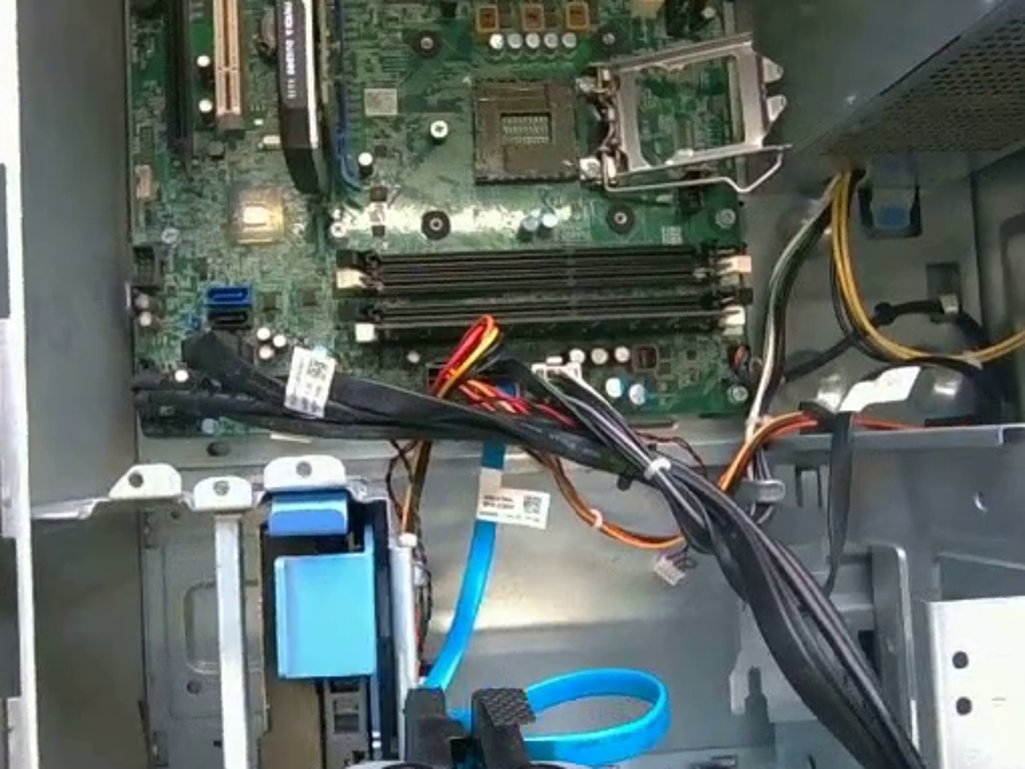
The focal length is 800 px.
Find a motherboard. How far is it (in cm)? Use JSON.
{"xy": [403, 133], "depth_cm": 32.0}
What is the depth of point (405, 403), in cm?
24.2
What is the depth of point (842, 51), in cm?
26.3
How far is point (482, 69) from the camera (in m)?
0.322
